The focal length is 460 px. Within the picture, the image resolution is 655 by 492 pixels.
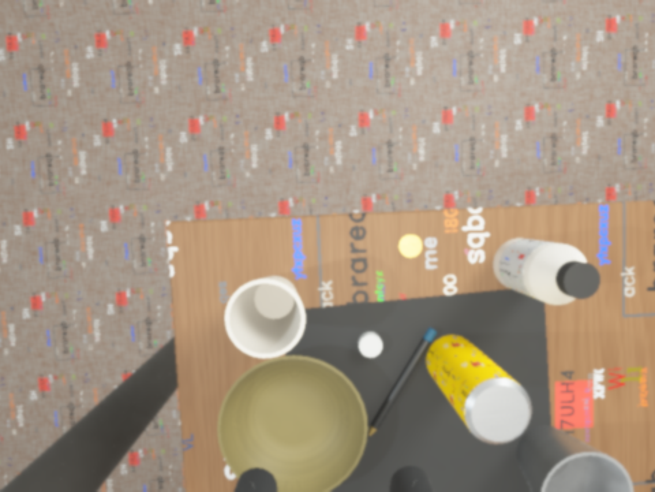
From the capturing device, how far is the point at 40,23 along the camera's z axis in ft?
4.265

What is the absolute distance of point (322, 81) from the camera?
1330 millimetres

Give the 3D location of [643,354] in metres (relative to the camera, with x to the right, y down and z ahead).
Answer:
(0.342, 0.117, 0.496)

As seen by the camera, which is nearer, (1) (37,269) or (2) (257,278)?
(2) (257,278)

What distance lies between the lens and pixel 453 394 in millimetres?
388

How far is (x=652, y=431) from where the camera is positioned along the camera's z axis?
503 millimetres

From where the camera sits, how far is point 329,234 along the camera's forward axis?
0.478 metres

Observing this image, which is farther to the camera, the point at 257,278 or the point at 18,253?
the point at 18,253

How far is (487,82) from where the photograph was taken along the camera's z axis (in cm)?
134.2

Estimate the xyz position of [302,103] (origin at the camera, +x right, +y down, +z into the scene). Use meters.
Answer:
(-0.072, -0.411, 1.334)

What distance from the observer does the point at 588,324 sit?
0.492 m

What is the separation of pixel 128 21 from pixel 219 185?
516 millimetres

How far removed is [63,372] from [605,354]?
4.646 ft

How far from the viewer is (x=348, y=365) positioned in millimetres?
488

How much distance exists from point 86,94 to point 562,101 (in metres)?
1.374

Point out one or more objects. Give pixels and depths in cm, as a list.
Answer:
- bowl (294,424): 48.7 cm
- pen (401,380): 48.1 cm
- cup (265,317): 47.5 cm
- can (479,390): 35.6 cm
- cap (370,345): 47.4 cm
- coin (410,245): 47.8 cm

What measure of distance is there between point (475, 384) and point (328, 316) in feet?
0.562
